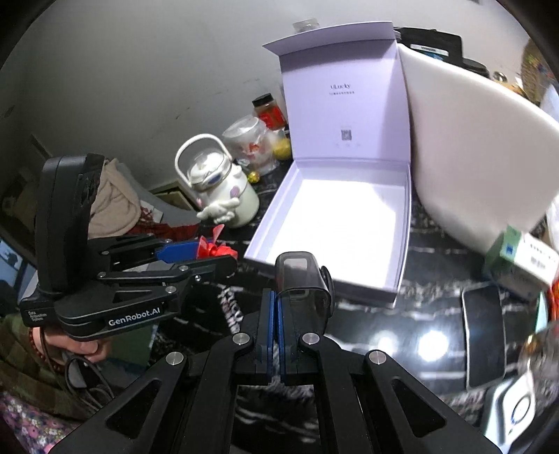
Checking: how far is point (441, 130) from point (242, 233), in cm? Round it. 39 cm
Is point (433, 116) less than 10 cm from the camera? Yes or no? no
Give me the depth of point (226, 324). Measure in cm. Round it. 33 cm
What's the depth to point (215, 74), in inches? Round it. 19 in
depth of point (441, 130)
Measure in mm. 184 mm
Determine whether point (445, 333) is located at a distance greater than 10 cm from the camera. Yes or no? yes
